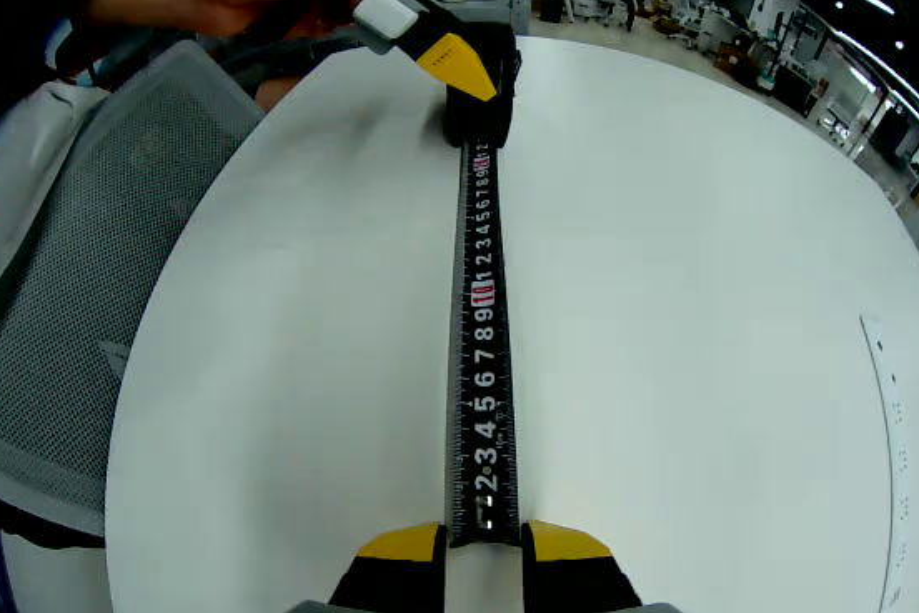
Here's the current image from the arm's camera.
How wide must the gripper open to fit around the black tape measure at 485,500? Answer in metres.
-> 0.022 metres
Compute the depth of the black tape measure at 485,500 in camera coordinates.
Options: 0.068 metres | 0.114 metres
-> 0.114 metres
